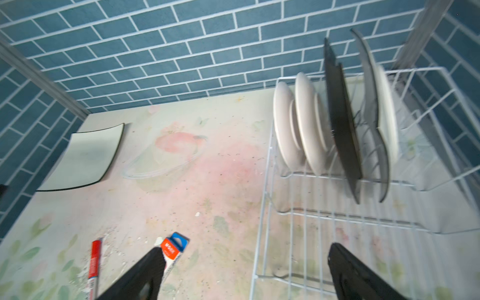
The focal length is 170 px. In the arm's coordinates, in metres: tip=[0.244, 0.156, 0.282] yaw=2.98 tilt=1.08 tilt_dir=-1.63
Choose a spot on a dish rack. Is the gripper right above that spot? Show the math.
Dish rack: pixel (414, 235)
Spot straight below the gripper: (271, 273)
Error right in the picture ≈ 0.261 m
Error up in the picture ≈ 0.048 m
Picture right, in the arm's axes = (cos(yaw), sin(yaw)) = (cos(2.98), sin(2.98)) = (-0.987, 0.161)
Picture up, in the arm's axes = (-sin(yaw), cos(yaw)) = (-0.161, -0.987)
Move = error right × picture right + error up × picture up = 0.261 × (-0.987, 0.161) + 0.048 × (-0.161, -0.987) = (-0.265, -0.005) m
New position = tip + move = (0.244, 0.156) + (-0.265, -0.005) = (-0.021, 0.151) m
Length of the move = √((-0.265)² + (-0.005)²) = 0.265 m
Lined up (within 0.02 m)? 0.265 ≥ 0.02, so no
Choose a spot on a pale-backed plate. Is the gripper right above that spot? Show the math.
Pale-backed plate: pixel (287, 132)
Spot straight below the gripper: (271, 273)
Error right in the picture ≈ 0.058 m
Error up in the picture ≈ 0.197 m
Picture right, in the arm's axes = (cos(yaw), sin(yaw)) = (cos(2.98), sin(2.98)) = (-0.987, 0.161)
Picture up, in the arm's axes = (-sin(yaw), cos(yaw)) = (-0.161, -0.987)
Move = error right × picture right + error up × picture up = 0.058 × (-0.987, 0.161) + 0.197 × (-0.161, -0.987) = (-0.089, -0.185) m
New position = tip + move = (0.244, 0.156) + (-0.089, -0.185) = (0.155, -0.029) m
Length of the move = √((-0.089)² + (-0.185)²) = 0.205 m
Lined up (within 0.02 m)? 0.205 ≥ 0.02, so no
